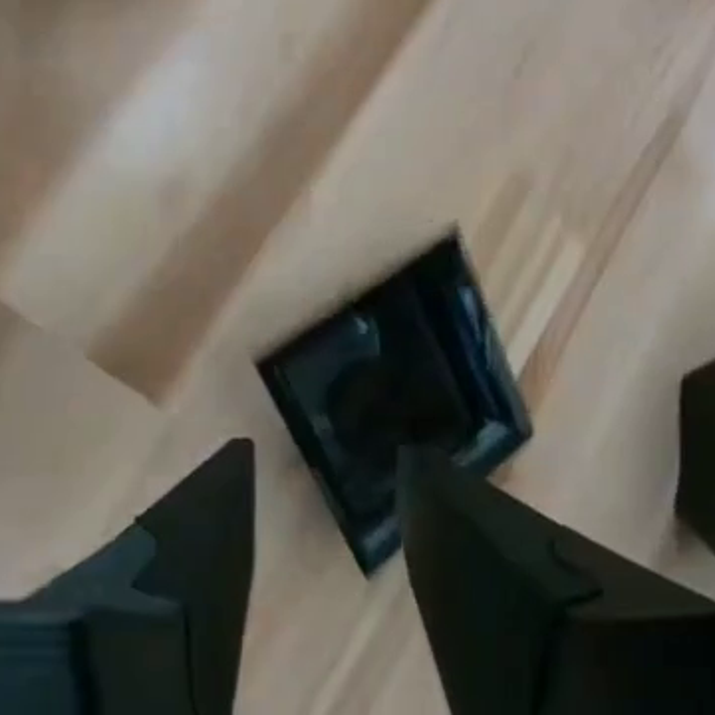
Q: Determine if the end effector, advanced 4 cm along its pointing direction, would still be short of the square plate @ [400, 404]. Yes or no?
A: Yes.
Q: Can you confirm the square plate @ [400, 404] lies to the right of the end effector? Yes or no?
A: Yes.
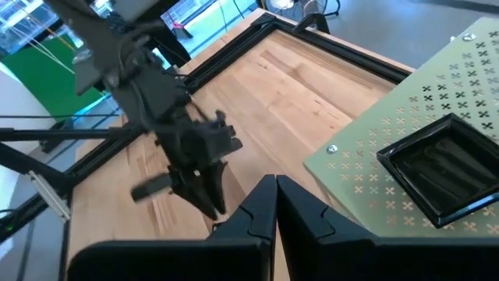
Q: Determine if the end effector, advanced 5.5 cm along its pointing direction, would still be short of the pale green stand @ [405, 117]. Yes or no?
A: Yes.
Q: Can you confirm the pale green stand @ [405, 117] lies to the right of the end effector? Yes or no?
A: Yes.
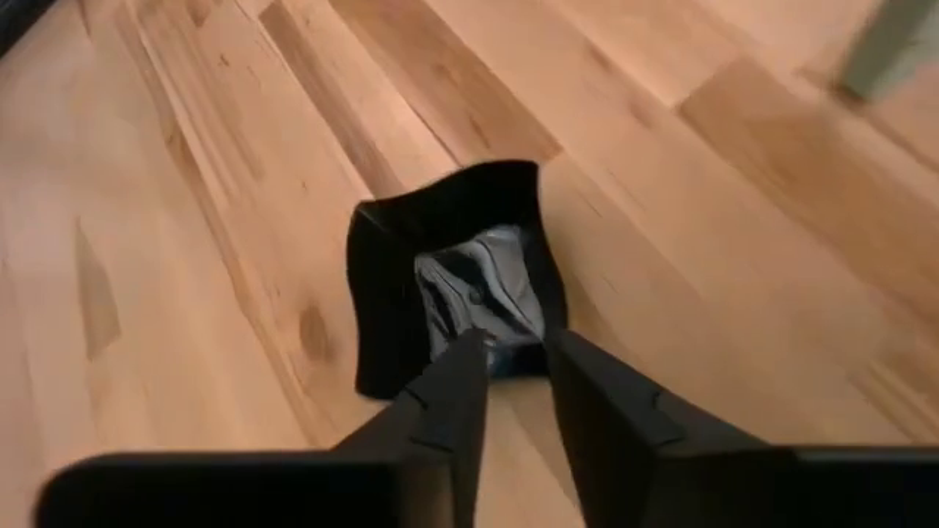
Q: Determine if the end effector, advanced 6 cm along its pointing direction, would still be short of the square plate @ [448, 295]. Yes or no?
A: Yes.
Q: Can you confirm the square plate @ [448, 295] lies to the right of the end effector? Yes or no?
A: No.
